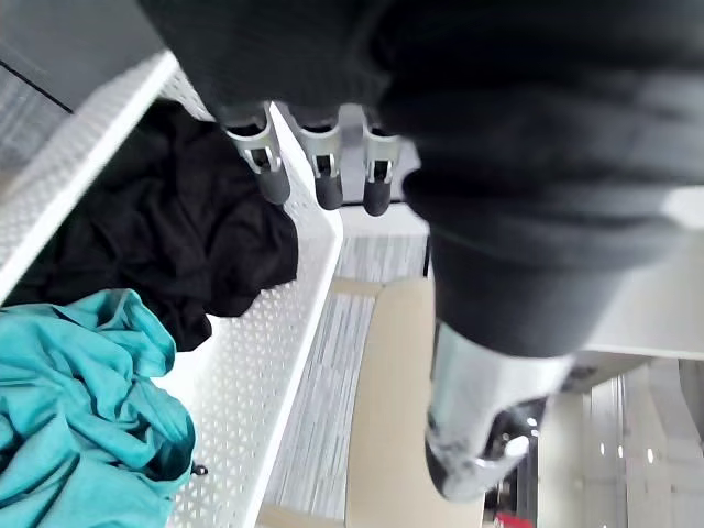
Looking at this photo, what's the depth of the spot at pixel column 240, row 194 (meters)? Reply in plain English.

The range from the camera to the spot at pixel column 240, row 194 is 0.354 meters.

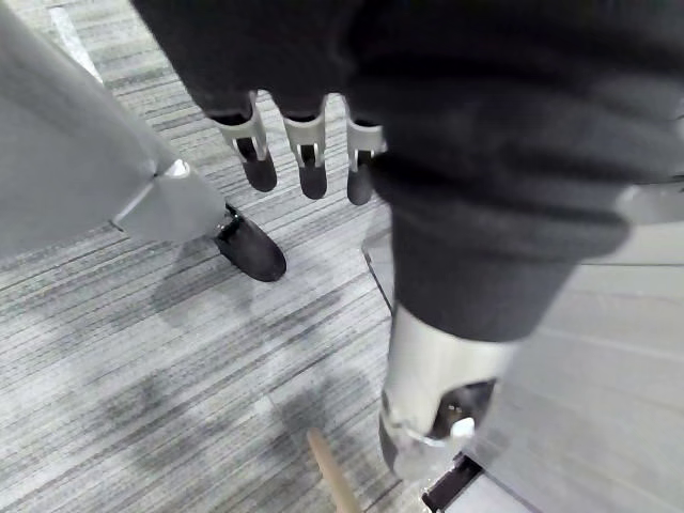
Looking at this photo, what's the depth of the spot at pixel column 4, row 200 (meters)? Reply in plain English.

The range from the camera to the spot at pixel column 4, row 200 is 0.116 meters.

